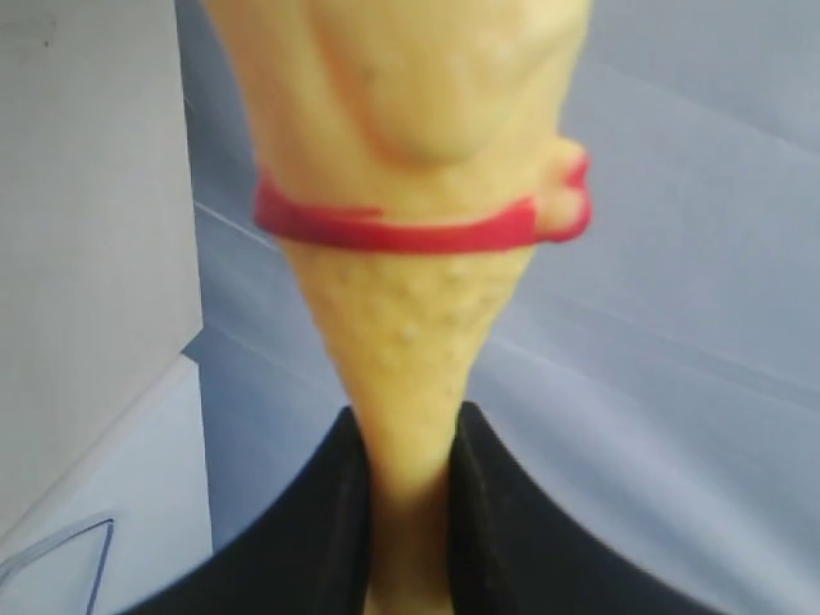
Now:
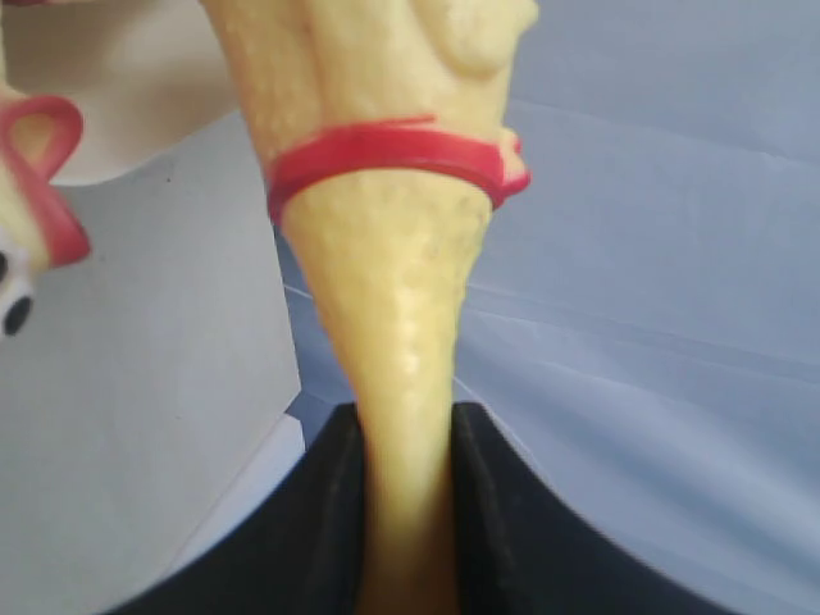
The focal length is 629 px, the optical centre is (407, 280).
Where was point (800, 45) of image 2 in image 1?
out of view
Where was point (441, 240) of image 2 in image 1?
moved
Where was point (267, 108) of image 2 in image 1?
moved
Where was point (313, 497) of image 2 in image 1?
on the gripper
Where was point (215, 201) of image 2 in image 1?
[114, 86]
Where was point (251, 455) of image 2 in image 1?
[135, 398]
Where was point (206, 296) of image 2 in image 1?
[91, 208]
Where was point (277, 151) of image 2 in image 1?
moved
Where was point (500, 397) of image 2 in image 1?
hidden
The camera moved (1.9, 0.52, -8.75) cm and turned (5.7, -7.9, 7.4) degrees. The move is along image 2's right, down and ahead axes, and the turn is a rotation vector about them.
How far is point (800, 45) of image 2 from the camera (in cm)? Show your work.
Same point in image 1: out of view, so can't triangulate
Depth: about 40.2 cm
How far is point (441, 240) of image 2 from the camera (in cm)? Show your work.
Same point in image 1: it moved, so can't triangulate
Depth: about 10.3 cm
